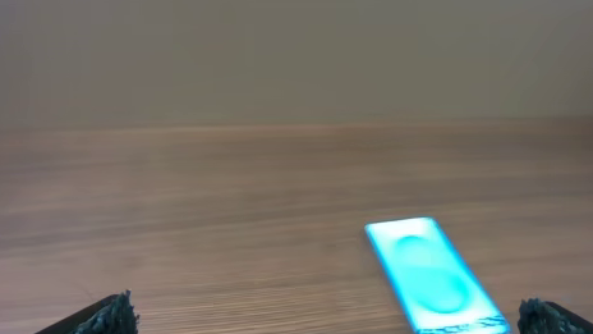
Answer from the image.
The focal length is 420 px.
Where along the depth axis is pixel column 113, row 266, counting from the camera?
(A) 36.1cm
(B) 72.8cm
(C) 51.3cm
A
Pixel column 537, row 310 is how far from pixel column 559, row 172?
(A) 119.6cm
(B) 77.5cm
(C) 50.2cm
C
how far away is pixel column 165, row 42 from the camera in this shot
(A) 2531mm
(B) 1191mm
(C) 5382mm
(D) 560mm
D
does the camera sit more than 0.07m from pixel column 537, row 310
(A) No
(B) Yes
B
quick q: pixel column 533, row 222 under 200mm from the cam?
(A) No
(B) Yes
A
